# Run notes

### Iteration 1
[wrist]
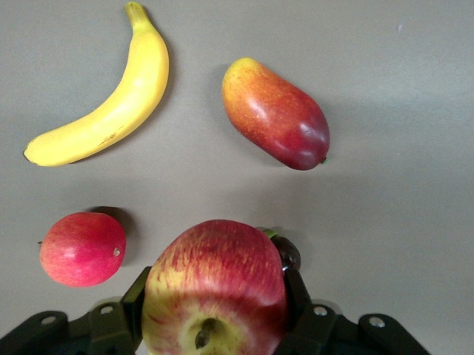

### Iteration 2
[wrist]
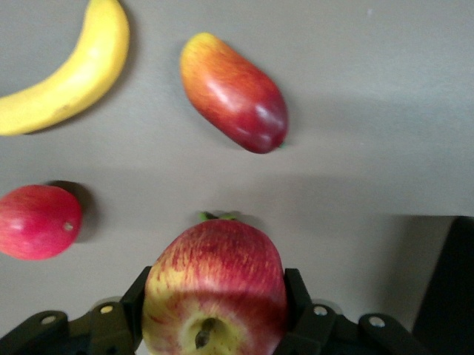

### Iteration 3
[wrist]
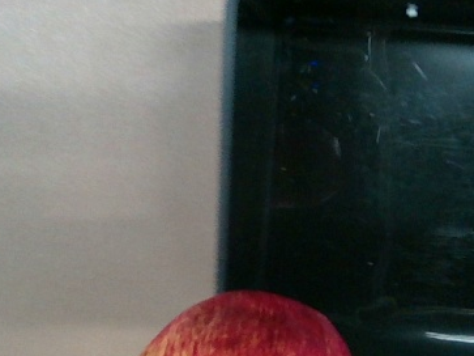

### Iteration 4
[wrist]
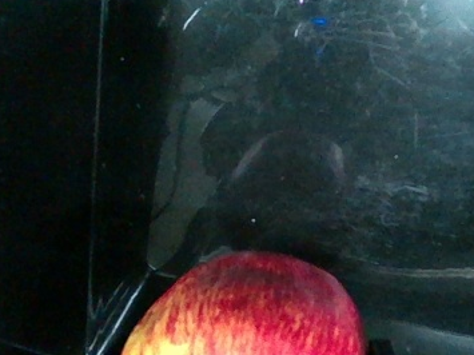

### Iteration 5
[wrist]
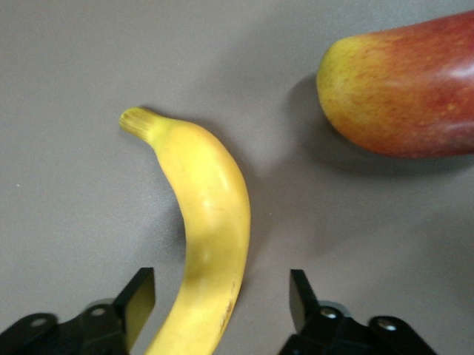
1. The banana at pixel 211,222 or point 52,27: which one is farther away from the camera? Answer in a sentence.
Point 52,27 is deeper.
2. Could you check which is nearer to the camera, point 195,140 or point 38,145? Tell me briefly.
Point 195,140, it seems.
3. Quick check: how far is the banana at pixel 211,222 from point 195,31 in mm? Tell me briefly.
Best guess: 115 millimeters.
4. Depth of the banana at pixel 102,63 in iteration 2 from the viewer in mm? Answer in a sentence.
I'd say 256 millimeters.
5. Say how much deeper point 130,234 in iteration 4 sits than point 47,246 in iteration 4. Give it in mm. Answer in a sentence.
It's 29 millimeters deeper.
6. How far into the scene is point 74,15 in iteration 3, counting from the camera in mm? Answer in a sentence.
Its depth is about 288 millimeters.
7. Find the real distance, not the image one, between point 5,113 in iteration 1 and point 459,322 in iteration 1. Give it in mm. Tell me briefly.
581 millimeters
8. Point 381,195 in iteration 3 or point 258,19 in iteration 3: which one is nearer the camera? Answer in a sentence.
It's point 258,19 in iteration 3.
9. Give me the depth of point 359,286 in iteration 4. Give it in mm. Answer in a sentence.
I'd say 200 millimeters.
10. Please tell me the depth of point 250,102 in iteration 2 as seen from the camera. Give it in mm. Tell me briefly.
Looks like 238 millimeters.
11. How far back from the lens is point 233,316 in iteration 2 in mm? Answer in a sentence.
It's about 109 millimeters away.
